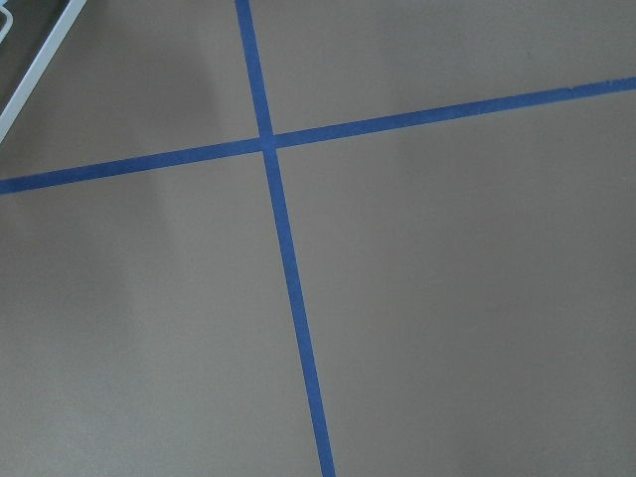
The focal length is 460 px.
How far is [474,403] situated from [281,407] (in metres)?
0.15

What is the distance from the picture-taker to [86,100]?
0.32 metres

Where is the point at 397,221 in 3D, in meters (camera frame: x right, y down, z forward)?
(0.059, -0.015, 0.347)

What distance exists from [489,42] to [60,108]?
31.4 centimetres

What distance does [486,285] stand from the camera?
356 millimetres

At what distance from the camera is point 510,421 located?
14.29 inches

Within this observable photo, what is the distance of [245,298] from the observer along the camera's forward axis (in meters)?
0.34

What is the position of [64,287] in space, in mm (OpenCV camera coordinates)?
(-180, 33, 326)

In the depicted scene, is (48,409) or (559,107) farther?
(559,107)

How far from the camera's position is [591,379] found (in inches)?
14.49

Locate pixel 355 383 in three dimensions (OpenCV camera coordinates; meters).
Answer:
(0.028, 0.107, 0.350)

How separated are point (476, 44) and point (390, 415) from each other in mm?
288

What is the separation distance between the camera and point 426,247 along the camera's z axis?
35.0cm

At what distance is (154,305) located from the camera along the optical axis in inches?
13.11

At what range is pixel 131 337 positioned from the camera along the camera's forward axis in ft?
1.09

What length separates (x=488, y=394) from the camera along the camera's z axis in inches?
14.18

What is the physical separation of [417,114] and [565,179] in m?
0.13

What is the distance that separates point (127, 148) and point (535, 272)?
31.7 cm

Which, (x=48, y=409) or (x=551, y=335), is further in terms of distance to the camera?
(x=551, y=335)

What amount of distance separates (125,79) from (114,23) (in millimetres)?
39

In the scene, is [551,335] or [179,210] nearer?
[179,210]
